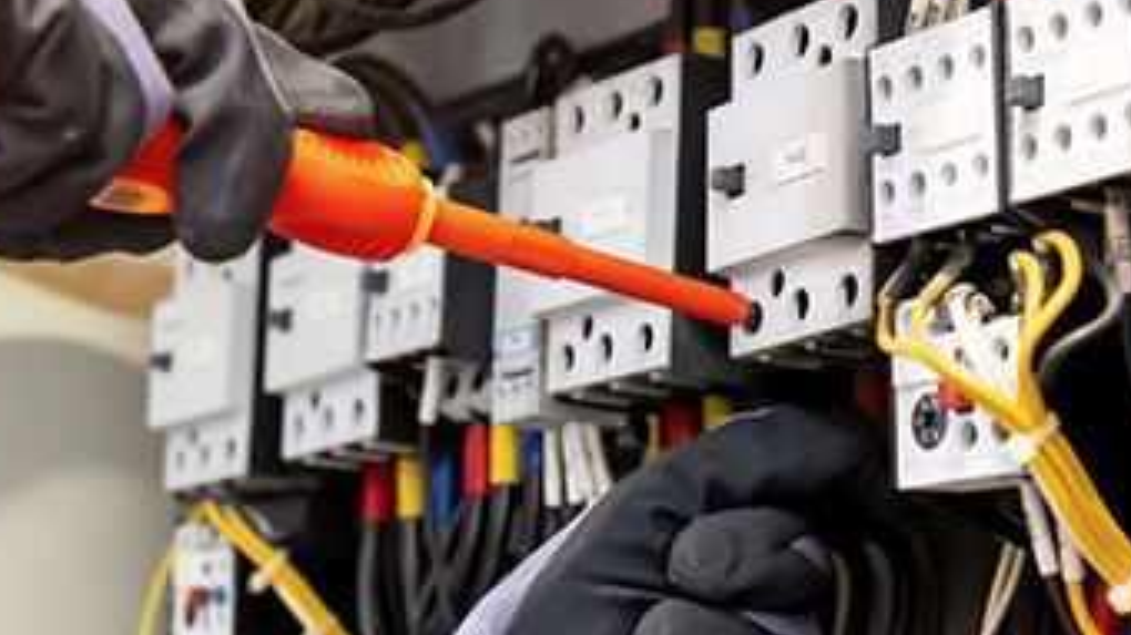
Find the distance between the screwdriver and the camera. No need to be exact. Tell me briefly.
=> 28 inches, roughly.
